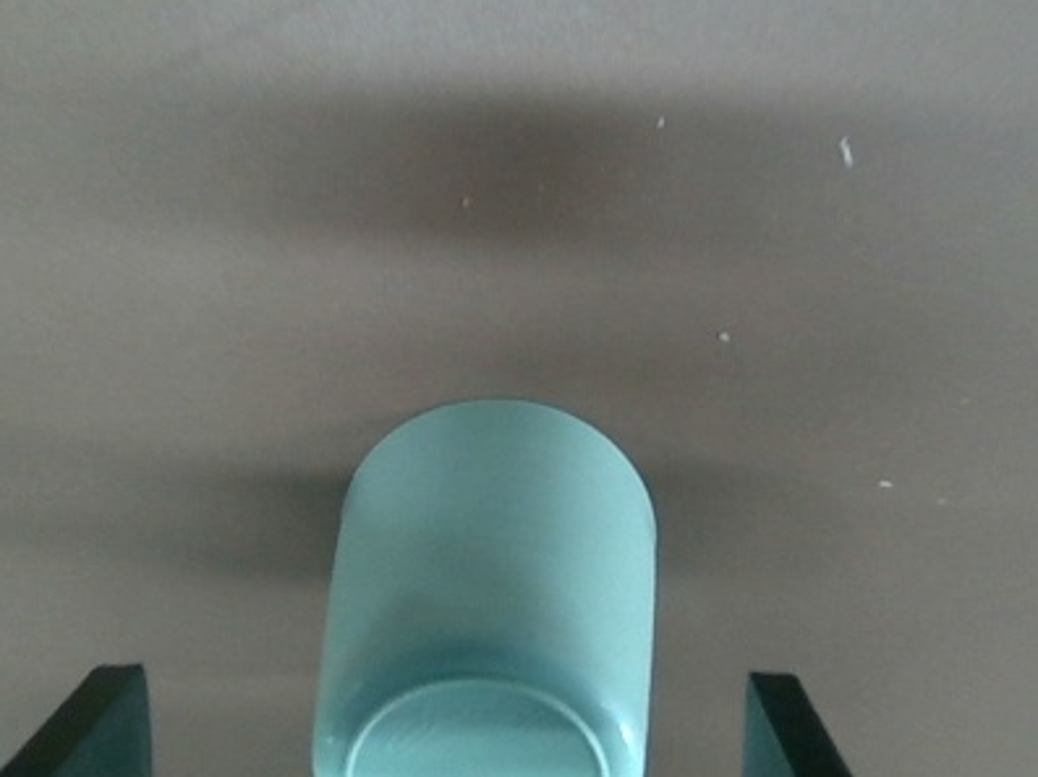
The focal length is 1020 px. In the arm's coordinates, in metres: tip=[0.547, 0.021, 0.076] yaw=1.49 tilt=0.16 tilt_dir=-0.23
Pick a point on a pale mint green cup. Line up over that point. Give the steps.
Pale mint green cup: pixel (485, 663)
Where the gripper would land: (457, 696)
Offset right in the picture ≈ 0.005 m
Offset up in the picture ≈ 0.011 m
Picture right, in the arm's axes = (cos(yaw), sin(yaw)) = (cos(1.49), sin(1.49)) = (0.081, 0.997)
Picture up, in the arm's axes = (-sin(yaw), cos(yaw)) = (-0.997, 0.081)
Move = offset right * picture right + offset up * picture up = 0.005 * (0.081, 0.997) + 0.011 * (-0.997, 0.081) = (-0.011, 0.006) m
New position = tip + move = (0.547, 0.021) + (-0.011, 0.006) = (0.536, 0.027) m
Length of the move = sqrt((-0.011)^2 + 0.006^2) = 0.013 m
Lined up already (within 0.02 m)? 0.013 < 0.02, so yes
